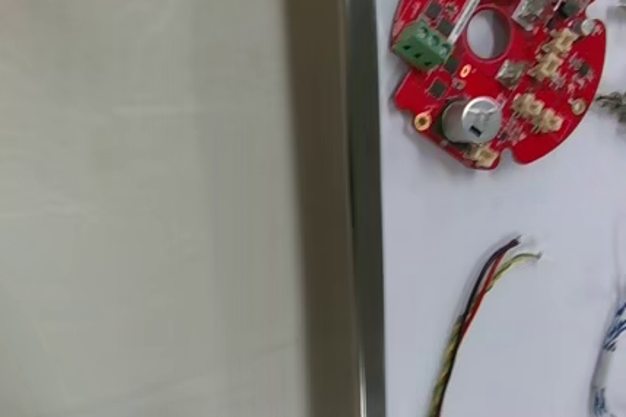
Within the frame, could more equal-width items be lined up side by side to the left of the circuit board @ column 549, row 63 than to its right?
Yes.

Imagine arms parked at each side of the frame. Which arm, left or right, would need to stretch less to reach the circuit board @ column 549, row 63?
Right.

For the silver cylinder @ column 476, row 118 to be deleted by the crop, which half of the frame should be trimmed off, right or left?
Right.

Should a planner that only sees the right half of the picture be able to grasp the silver cylinder @ column 476, row 118?
Yes.

